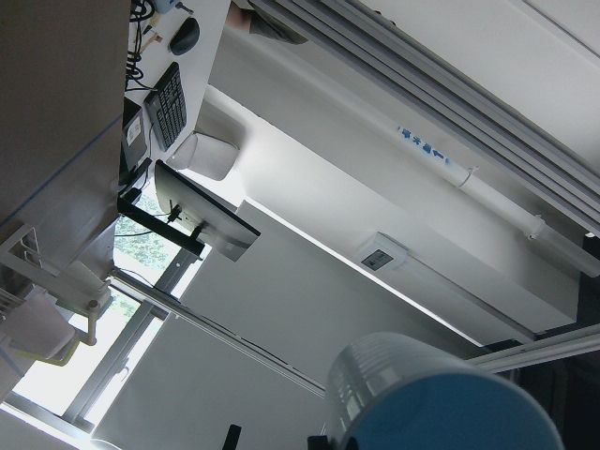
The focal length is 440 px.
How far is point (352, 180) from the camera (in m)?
2.511
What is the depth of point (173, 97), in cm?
130.5
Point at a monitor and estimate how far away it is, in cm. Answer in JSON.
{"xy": [192, 206], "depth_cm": 118.0}
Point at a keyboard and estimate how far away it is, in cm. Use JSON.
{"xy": [165, 102], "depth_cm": 125.9}
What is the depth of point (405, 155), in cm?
265.9
